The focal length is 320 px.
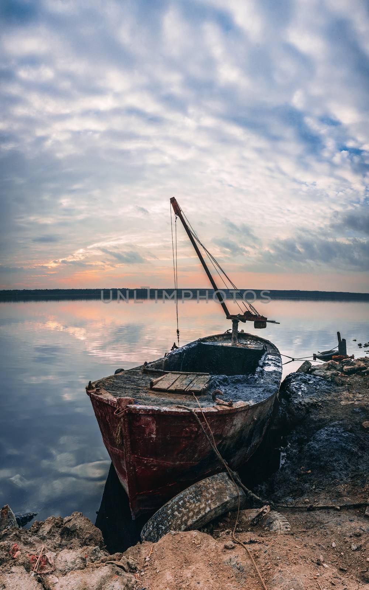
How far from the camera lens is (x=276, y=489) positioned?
7266 mm

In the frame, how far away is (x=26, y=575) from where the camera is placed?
4.10 metres

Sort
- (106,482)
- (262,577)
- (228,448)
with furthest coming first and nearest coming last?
(106,482) → (228,448) → (262,577)

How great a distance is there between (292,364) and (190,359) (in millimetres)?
12318

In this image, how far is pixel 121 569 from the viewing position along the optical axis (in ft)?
14.1

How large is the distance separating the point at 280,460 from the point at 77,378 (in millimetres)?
12945

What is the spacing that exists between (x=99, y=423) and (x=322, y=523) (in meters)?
4.83

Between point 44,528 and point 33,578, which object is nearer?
point 33,578

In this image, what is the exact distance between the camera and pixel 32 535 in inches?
211

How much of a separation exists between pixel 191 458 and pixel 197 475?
0.46m

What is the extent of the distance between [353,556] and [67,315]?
2519 inches

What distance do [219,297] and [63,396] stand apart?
890 centimetres

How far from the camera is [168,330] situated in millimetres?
39125

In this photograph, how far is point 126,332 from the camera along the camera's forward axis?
1479 inches

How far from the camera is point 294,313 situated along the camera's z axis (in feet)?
242

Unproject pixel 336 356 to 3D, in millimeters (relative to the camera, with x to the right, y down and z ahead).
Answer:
(9971, 4001, 20859)

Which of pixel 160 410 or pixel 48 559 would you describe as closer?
pixel 48 559

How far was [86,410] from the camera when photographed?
1327 centimetres

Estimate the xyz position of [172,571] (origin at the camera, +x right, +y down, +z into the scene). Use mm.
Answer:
(-154, 3652, 4211)

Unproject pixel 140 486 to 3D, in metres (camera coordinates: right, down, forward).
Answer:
(-0.85, 3.69, 6.14)

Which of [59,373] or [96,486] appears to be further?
[59,373]

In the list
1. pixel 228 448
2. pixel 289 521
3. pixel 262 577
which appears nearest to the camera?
pixel 262 577

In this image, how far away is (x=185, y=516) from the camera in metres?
5.29
